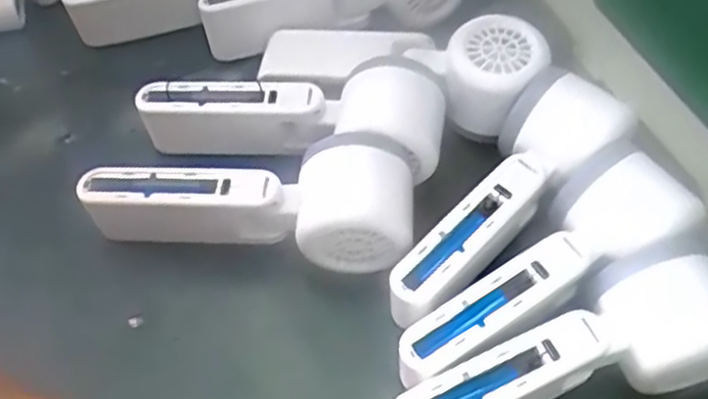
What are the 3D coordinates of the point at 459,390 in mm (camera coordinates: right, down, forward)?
(45, 81, 300)

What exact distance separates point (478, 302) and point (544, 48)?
0.510 feet

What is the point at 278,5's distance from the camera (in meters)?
0.42

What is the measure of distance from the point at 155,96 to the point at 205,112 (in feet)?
0.10

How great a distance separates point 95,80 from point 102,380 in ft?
0.65

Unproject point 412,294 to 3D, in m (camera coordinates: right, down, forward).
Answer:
(0.027, 0.044, 0.327)

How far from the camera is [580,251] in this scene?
330 mm

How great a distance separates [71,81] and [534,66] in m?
0.28

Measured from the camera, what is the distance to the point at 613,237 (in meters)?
0.33

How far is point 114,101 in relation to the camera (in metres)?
0.43

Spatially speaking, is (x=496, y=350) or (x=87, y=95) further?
(x=87, y=95)

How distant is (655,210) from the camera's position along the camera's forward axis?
0.33m

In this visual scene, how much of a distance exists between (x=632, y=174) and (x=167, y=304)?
0.24m

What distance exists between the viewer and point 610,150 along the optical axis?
0.35 m

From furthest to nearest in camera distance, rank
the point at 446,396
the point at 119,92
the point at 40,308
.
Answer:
the point at 119,92 → the point at 40,308 → the point at 446,396

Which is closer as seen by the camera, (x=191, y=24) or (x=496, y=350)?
(x=496, y=350)

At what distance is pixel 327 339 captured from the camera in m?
0.35

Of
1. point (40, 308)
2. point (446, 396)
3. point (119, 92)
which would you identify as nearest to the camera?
point (446, 396)

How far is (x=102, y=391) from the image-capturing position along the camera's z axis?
0.34 m

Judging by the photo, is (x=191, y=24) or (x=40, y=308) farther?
(x=191, y=24)

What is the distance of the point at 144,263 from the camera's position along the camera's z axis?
378 mm

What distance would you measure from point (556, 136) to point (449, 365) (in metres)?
0.14

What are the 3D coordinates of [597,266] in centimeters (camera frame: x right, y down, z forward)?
(11.2, 3.1, 32.5)
